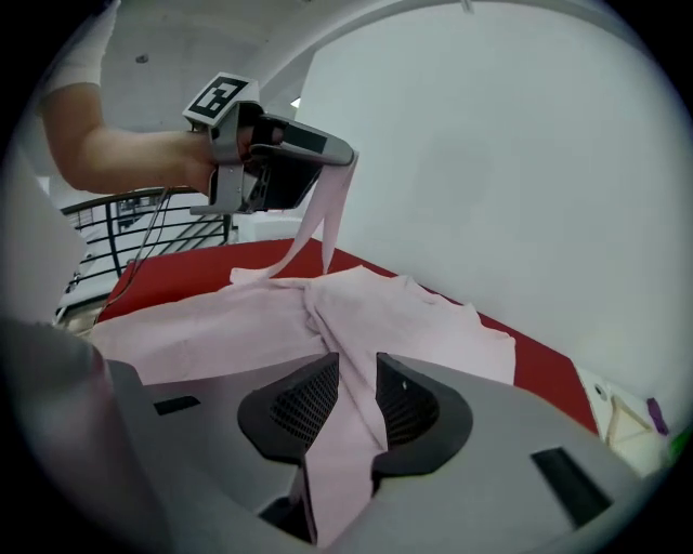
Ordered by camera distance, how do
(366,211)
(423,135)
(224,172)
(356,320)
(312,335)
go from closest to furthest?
(224,172)
(312,335)
(356,320)
(423,135)
(366,211)

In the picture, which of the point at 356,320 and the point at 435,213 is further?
the point at 435,213

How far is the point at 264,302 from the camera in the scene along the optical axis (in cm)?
28.0

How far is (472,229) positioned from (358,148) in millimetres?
524

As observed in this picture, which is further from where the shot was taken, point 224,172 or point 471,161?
point 471,161

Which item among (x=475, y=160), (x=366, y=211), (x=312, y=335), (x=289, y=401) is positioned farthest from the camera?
(x=366, y=211)

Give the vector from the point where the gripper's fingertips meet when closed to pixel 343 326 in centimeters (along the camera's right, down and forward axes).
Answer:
(-1.1, 3.4, 15.9)

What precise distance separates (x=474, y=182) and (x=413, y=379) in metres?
0.524

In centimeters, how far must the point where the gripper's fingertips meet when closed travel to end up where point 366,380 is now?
11.1

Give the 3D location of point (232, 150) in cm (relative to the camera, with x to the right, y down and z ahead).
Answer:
(-10.5, -10.7, 10.1)

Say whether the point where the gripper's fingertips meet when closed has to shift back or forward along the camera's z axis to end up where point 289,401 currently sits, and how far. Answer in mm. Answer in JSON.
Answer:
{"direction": "back", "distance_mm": 47}

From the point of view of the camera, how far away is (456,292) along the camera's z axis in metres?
0.454

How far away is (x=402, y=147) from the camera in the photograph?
462 mm

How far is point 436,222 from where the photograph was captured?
0.455 meters

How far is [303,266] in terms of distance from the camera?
0.486 m

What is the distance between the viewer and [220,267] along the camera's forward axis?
376mm

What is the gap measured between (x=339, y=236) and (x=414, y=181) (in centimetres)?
38.2

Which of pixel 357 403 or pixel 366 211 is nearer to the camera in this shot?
pixel 357 403

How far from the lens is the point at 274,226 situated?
0.690 metres

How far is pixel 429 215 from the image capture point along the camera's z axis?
465 mm

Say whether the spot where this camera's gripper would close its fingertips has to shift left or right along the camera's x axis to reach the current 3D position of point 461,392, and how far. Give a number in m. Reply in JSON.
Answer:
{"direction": "right", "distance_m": 0.054}

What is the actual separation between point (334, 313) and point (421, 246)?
0.367 m

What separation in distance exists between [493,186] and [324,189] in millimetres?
461

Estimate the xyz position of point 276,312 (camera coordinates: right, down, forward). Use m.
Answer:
(-0.136, 0.066, 0.265)

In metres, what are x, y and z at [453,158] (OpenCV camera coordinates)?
(0.290, -0.342, 0.377)

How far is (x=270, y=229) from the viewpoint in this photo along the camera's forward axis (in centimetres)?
67.6

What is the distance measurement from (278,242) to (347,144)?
0.601 m
